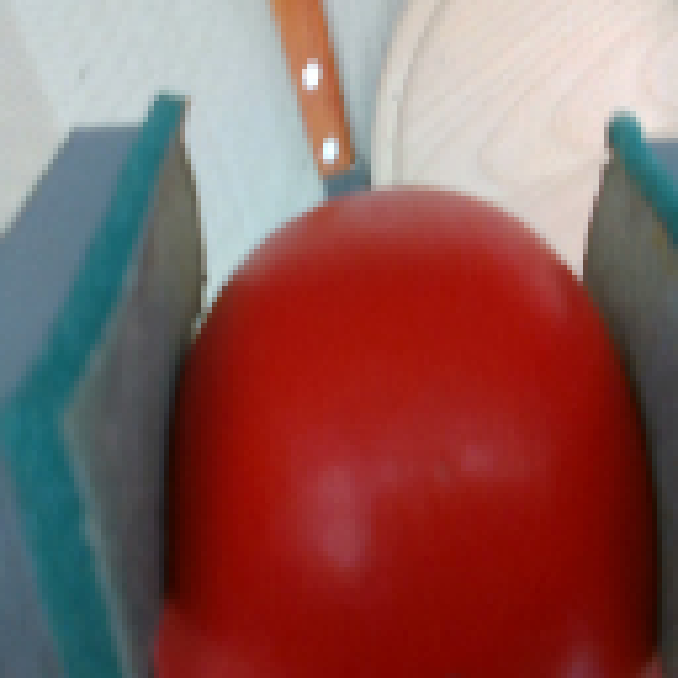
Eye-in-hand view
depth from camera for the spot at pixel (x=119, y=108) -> About 243 millimeters
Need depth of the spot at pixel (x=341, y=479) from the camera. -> About 53 millimeters
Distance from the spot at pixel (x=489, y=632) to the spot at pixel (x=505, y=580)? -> About 4 millimeters
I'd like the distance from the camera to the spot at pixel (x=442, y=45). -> About 224 millimeters
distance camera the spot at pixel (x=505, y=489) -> About 54 millimeters
